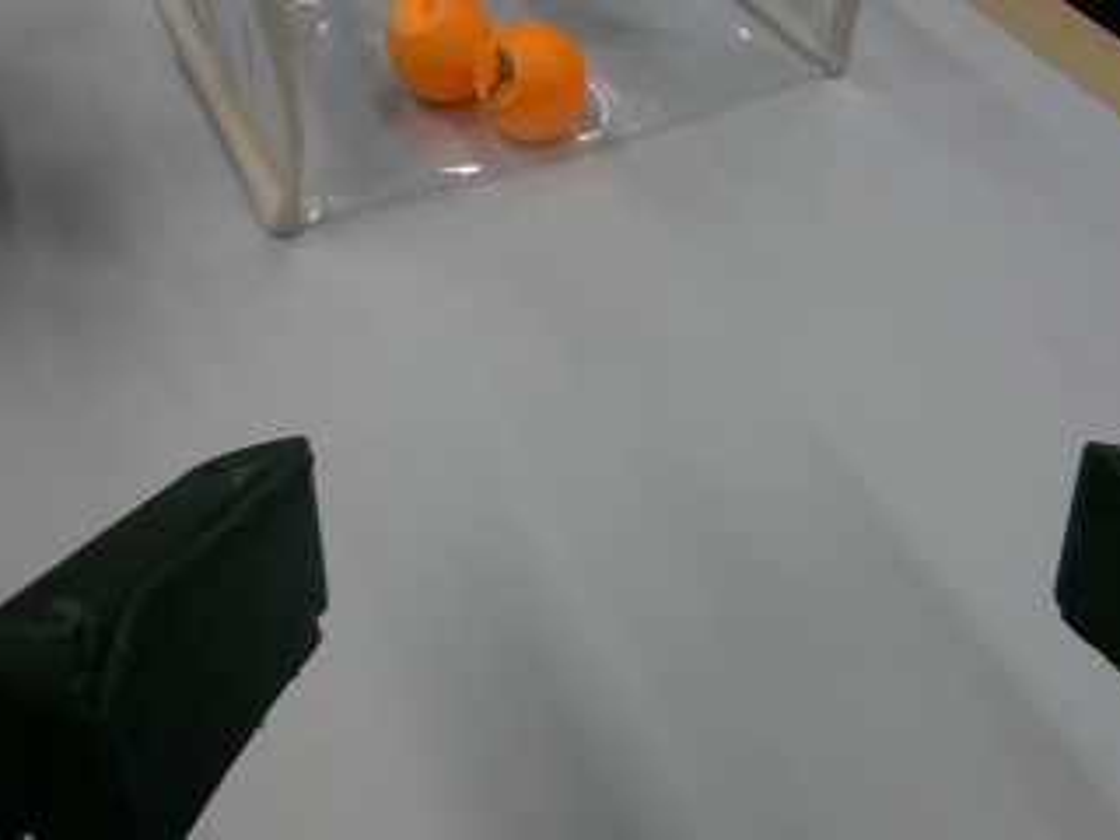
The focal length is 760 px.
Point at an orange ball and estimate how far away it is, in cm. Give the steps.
Pixel: (530, 64)
Endpoints: (477, 82), (586, 82)
Span in pixels = 586 - 477 = 109 px
Physical span ~ 3.8 cm
Distance from the camera = focal length * physical span / span in pixels = 760 * 3.8 / 109 = 26.5 cm
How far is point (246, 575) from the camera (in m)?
0.070
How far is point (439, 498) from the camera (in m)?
0.208
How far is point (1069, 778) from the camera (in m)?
0.183
